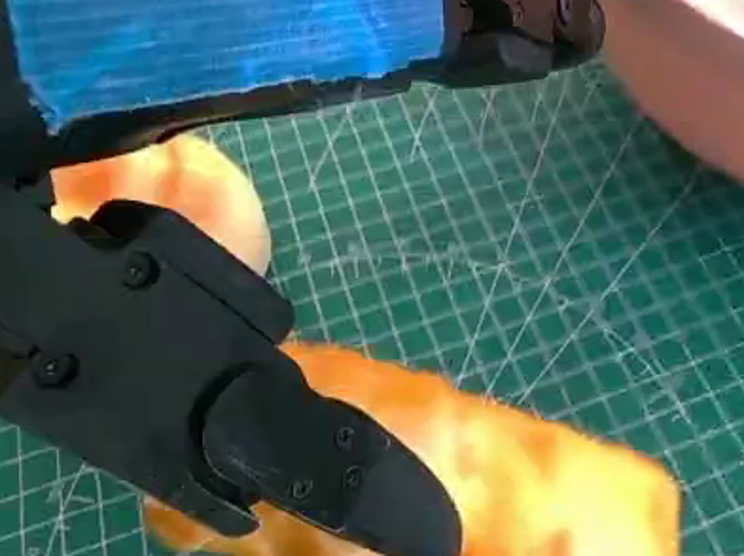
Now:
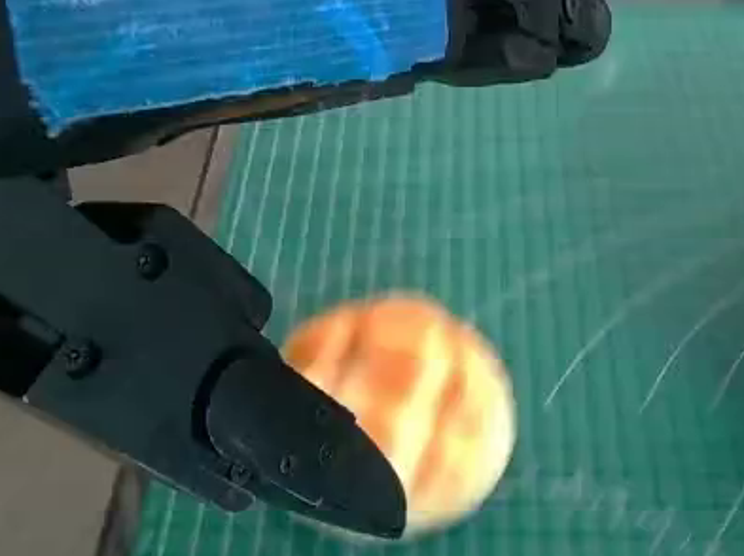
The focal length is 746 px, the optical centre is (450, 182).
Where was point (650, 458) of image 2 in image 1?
[422, 207]
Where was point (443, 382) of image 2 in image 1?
[156, 175]
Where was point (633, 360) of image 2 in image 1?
[387, 127]
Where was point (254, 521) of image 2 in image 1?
hidden
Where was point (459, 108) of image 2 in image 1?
out of view
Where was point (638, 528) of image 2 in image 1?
[423, 272]
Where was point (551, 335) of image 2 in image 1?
[299, 129]
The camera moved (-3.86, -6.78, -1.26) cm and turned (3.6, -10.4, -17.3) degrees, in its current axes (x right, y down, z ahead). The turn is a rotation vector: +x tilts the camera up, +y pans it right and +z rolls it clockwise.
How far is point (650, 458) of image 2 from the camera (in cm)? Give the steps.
Same point in image 1: (422, 207)
Lens distortion: small
Without the rotation = (422, 207) rotated by (-3.6, 10.4, 17.3) degrees = (543, 265)
Disparity in y = 265 - 458 = -193 px
Pixels from centre = 265 - 182 = 83 px
Depth = (focal length * move down - pixels from centre * move ahead) / disparity = (746 * (-6.78) - 83 * (-1.26)) / (-193) = (-5057.88 - (-104.58)) / (-193) = -4953.3 / (-193) = 25.7 cm
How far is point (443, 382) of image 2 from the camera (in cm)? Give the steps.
Same point in image 1: (156, 175)
Lens distortion: small
Without the rotation = (156, 175) rotated by (-3.6, 10.4, 17.3) degrees = (310, 158)
Disparity in y = 158 - 382 = -224 px
Pixels from centre = 158 - 182 = -24 px
Depth = (focal length * move down - pixels from centre * move ahead) / disparity = (746 * (-6.78) - (-24) * (-1.26)) / (-224) = (-5057.88 - 30.24) / (-224) = -5088.12 / (-224) = 22.7 cm
